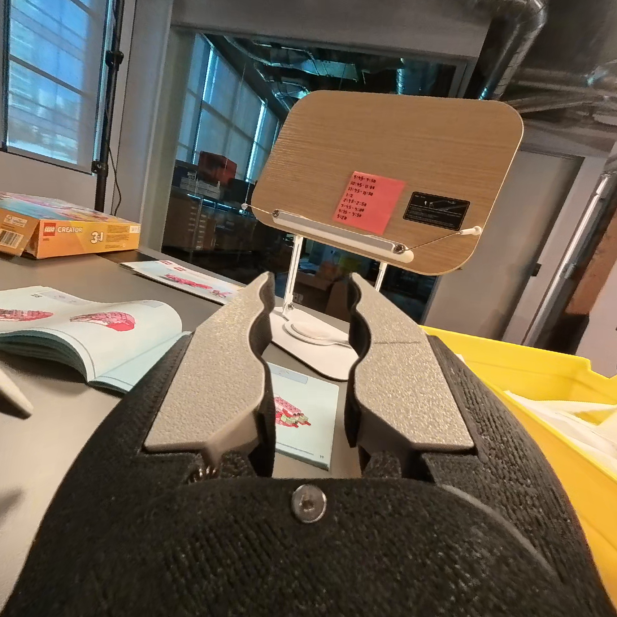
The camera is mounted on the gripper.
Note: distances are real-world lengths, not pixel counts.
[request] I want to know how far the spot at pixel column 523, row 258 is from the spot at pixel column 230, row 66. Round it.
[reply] 4.82 metres
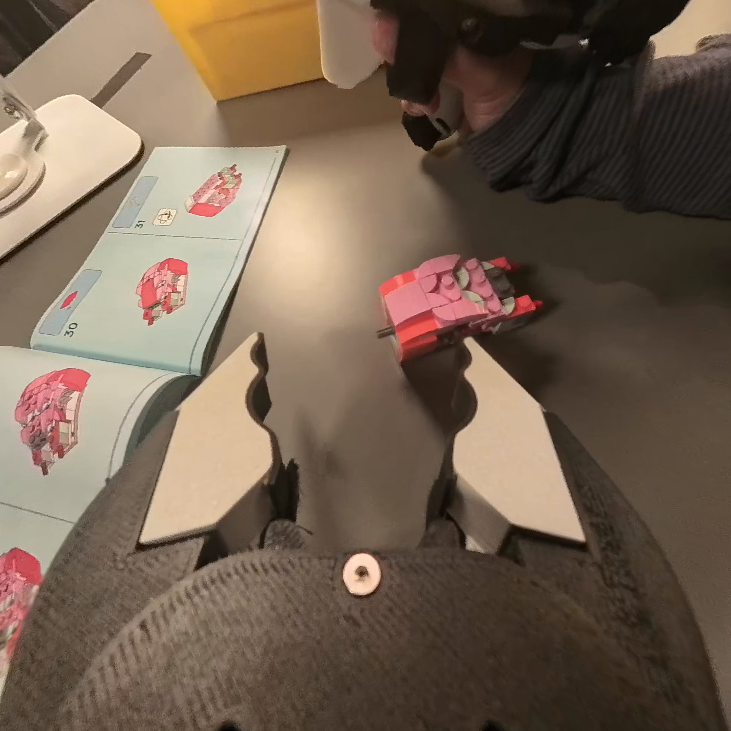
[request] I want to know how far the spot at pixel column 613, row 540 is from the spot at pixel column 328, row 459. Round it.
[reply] 0.12 metres
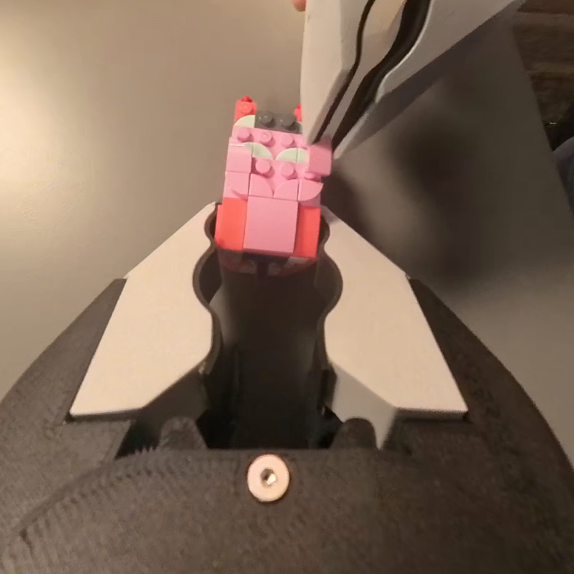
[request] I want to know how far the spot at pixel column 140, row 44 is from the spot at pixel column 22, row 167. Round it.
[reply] 0.08 metres
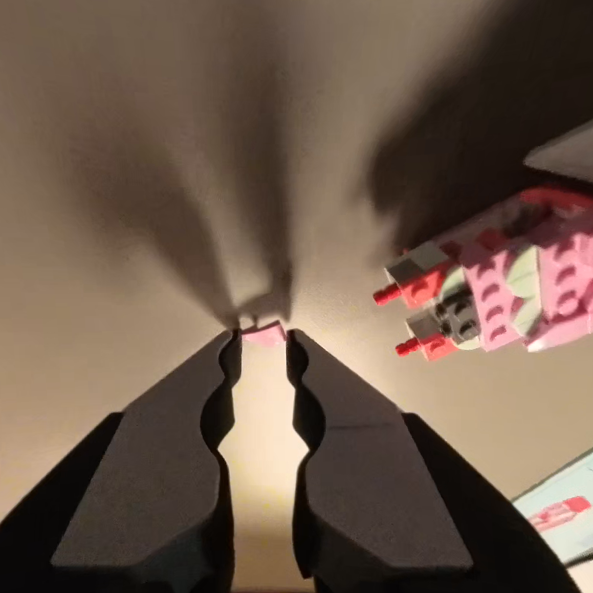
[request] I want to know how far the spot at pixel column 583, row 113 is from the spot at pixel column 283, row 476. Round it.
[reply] 0.18 metres
